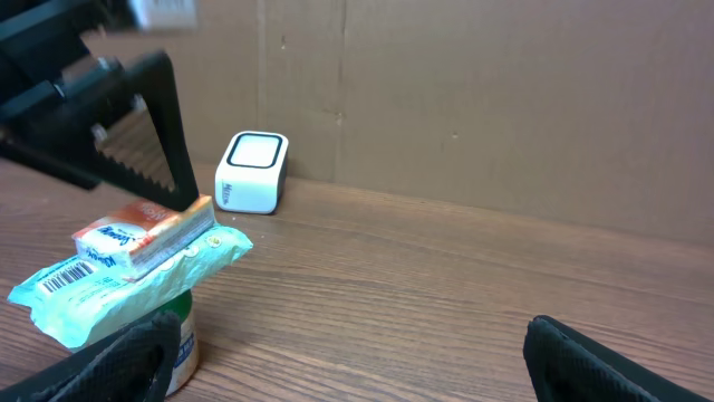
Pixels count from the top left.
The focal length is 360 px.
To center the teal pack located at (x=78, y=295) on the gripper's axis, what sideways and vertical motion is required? 161 mm left, 67 mm down.
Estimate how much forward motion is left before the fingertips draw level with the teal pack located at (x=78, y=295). Approximately 94 mm.
